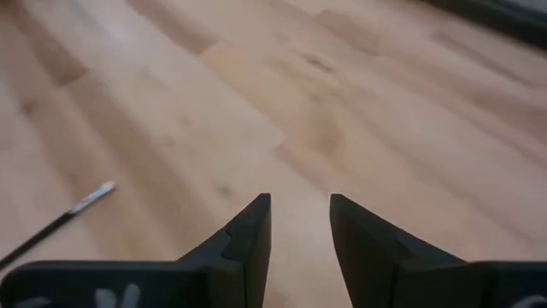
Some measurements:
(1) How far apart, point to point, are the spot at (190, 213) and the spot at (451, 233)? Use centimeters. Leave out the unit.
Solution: 19.4
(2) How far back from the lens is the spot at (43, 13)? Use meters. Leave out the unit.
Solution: 0.387
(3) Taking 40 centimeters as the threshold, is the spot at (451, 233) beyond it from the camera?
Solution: no
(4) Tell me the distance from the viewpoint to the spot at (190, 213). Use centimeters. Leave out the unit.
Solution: 22.2
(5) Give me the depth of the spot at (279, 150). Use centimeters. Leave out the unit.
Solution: 24.0
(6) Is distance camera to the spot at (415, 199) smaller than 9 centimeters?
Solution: no
